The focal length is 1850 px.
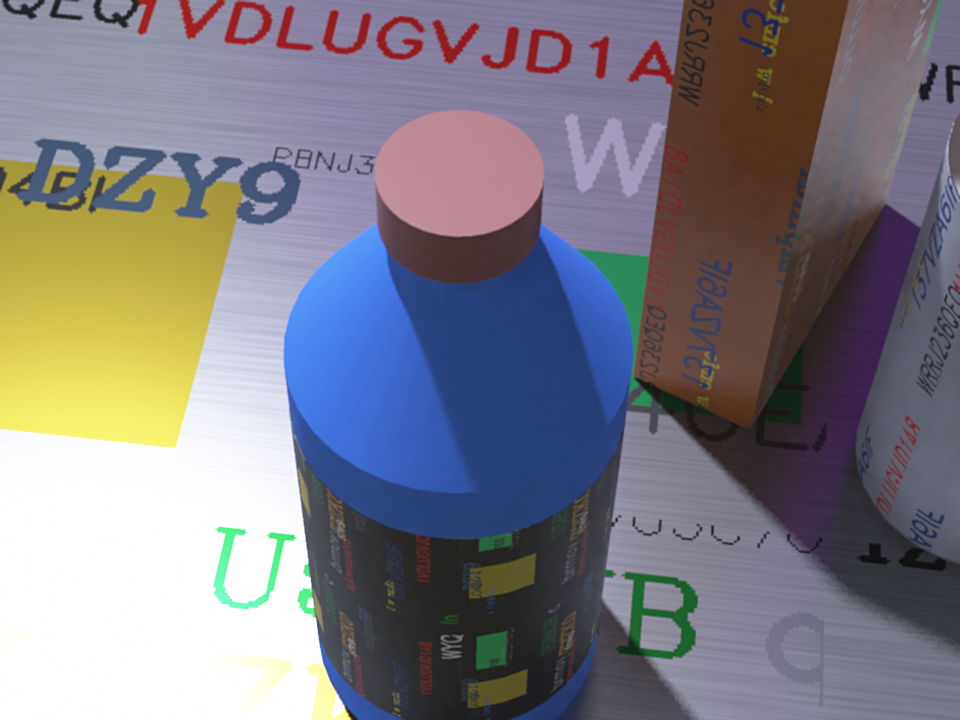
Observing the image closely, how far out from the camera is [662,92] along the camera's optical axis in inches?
22.60

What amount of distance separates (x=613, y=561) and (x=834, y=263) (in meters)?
0.105

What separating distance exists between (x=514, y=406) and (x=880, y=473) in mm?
160

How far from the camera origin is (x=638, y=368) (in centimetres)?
50.4

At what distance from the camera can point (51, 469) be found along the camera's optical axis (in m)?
0.489

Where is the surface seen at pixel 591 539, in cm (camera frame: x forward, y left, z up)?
(39.0, -2.3, -3.8)

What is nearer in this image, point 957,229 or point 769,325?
point 957,229

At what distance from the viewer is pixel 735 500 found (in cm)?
48.6

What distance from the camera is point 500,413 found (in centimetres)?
34.4

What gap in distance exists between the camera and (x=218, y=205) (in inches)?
21.43

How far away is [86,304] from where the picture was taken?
1.712 feet

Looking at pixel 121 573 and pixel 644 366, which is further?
pixel 644 366

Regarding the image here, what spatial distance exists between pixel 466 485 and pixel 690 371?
0.519ft

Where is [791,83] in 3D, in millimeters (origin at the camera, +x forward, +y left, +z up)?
(399, -67, 60)

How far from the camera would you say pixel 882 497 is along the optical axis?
47.5 centimetres

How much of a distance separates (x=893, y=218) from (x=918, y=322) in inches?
4.87

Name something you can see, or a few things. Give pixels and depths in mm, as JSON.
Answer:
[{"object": "bottle", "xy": [457, 436], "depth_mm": 344}]

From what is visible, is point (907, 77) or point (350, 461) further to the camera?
point (907, 77)
